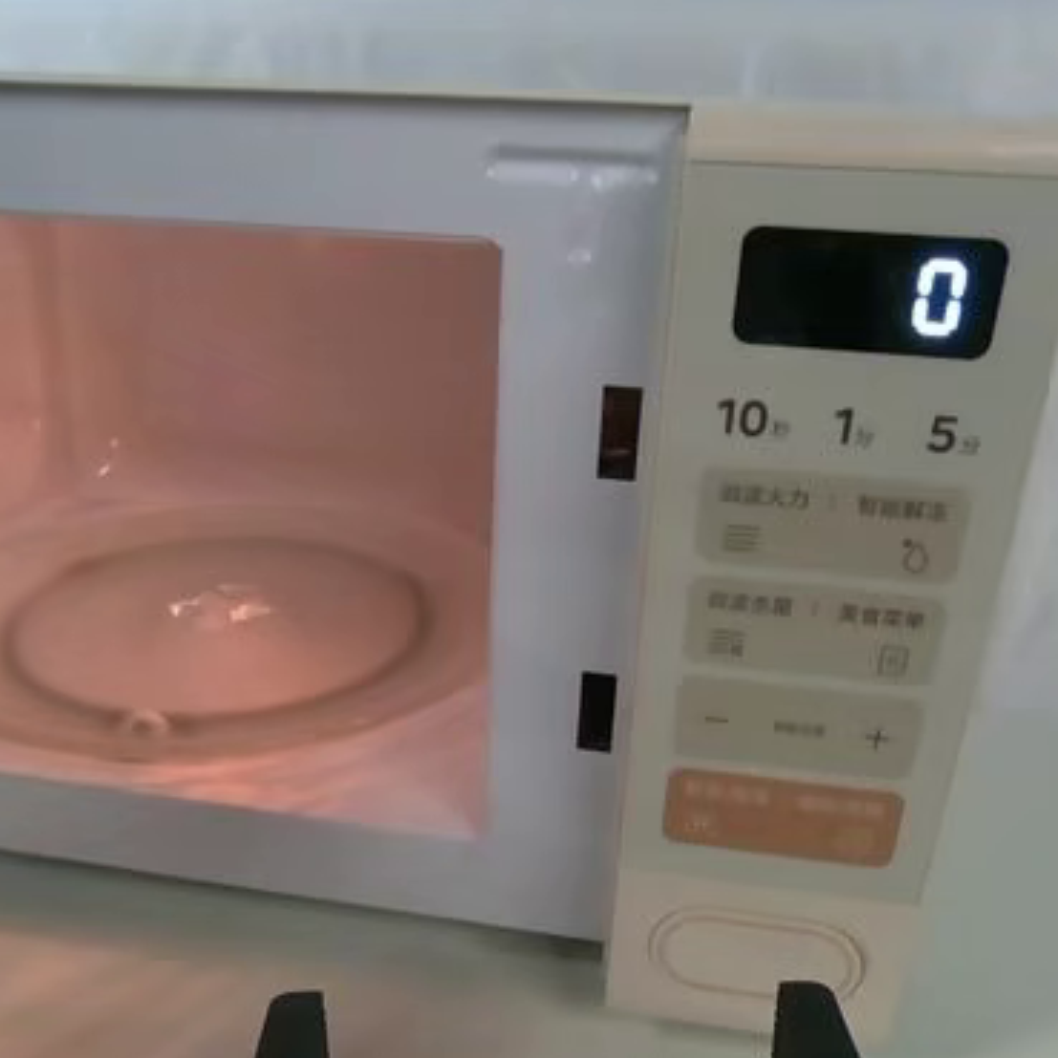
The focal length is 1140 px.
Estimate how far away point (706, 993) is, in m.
0.36
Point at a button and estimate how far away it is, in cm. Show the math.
Position in the image: (738, 723)
Edge pixels: (678, 715), (915, 740)
Span in the image = √((915 − 678)² + (740 − 715)²) = 238 px
True span ≈ 6.3 cm
Depth = focal length × true span / span in the image = 1140 × 6.3 / 238 = 30.2 cm
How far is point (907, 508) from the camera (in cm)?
27.6
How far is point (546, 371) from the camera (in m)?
0.28
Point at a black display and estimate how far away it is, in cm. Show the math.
Position in the image: (821, 288)
Edge pixels: (739, 285), (999, 300)
Span in the image = √((999 − 739)² + (300 − 285)²) = 260 px
True span ≈ 5.8 cm
Depth = focal length × true span / span in the image = 1140 × 5.8 / 260 = 25.4 cm
